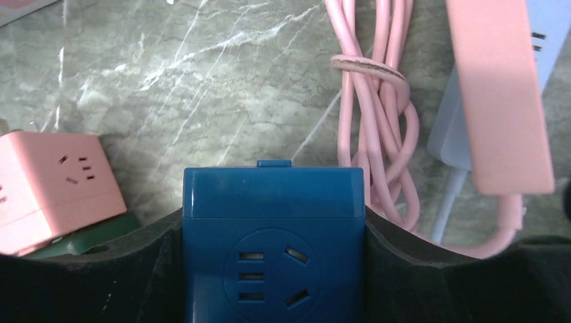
Would a sideways shift to the camera's left take the gripper toward or away from the pink cube adapter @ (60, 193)? -> toward
If the image were rotated a full 360 degrees, which side would the pink cube adapter be on, right or left? -> left
Stretching a string straight from the camera to each, which of the blue cube plug or the pink cube adapter needs more string? -> the pink cube adapter
